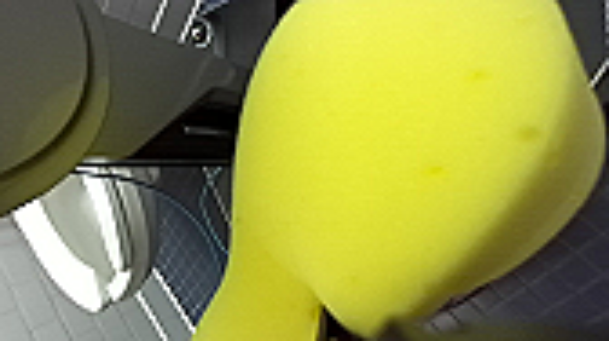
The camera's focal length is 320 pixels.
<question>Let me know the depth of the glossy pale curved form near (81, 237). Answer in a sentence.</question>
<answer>The glossy pale curved form near (81, 237) sits 72.8 cm from the camera.</answer>
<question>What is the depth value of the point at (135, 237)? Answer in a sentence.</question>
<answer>In this image, the depth of the point at (135, 237) is roughly 59.4 cm.</answer>
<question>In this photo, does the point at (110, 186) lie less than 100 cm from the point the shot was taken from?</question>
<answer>yep</answer>
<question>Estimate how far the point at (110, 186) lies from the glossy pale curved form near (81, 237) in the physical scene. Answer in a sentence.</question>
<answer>The estimated distance from the point at (110, 186) to the glossy pale curved form near (81, 237) is 25.8 cm.</answer>
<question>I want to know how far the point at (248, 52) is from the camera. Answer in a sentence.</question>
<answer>The estimated depth of the point at (248, 52) from the camera is 58.3 cm.</answer>
